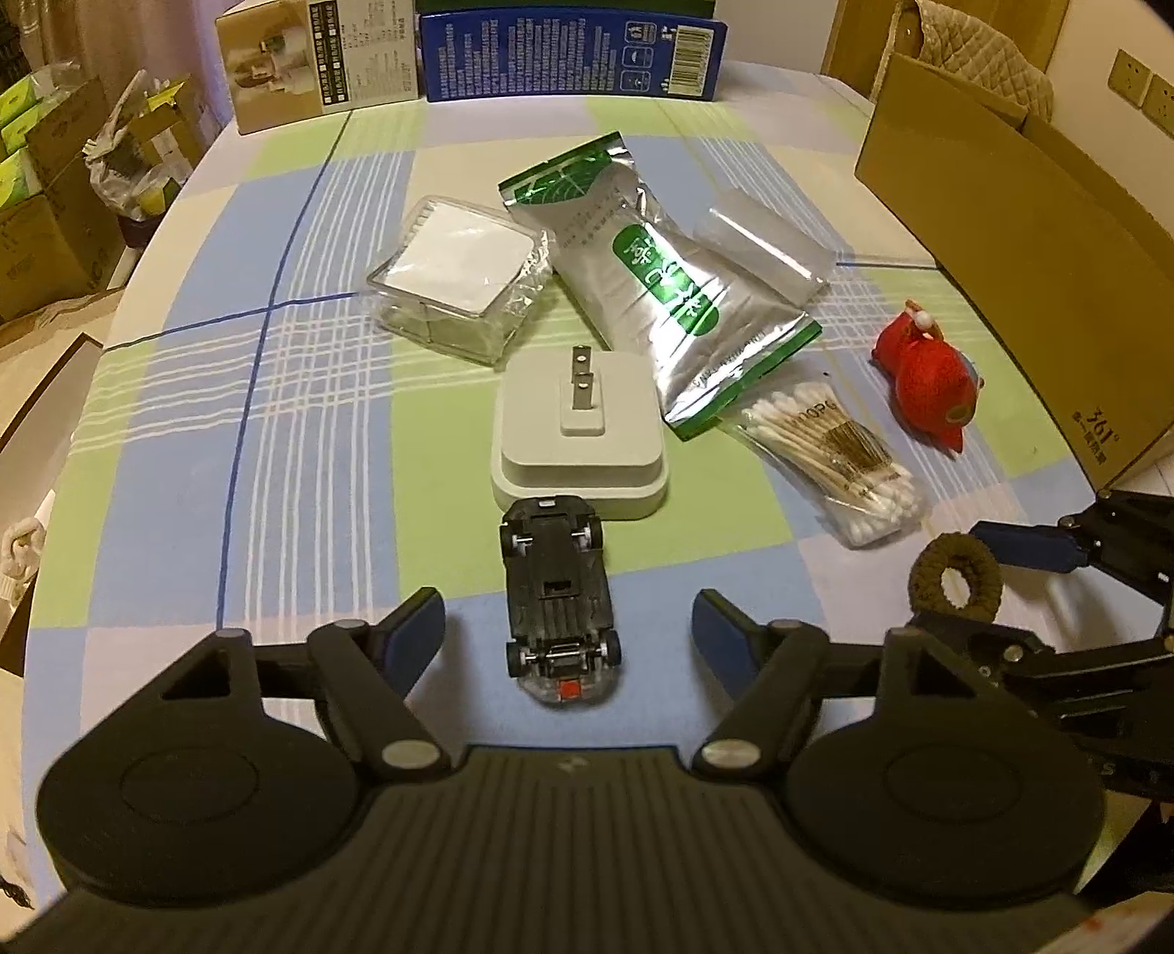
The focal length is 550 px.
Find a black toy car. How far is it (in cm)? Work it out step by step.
Location: (562, 602)
Edges: (506, 605), (611, 598)
Apparent size = √((611 - 506)² + (605 - 598)²) = 105 px
Real size ≈ 3.1 cm
Depth = focal length × real size / apparent size = 550 × 3.1 / 105 = 16.2 cm
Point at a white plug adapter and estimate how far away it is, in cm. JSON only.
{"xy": [580, 434], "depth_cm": 18.6}
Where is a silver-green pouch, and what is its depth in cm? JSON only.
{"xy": [661, 294], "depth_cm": 23.0}
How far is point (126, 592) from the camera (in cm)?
16.6
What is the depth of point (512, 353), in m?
0.247
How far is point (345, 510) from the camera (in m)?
0.197
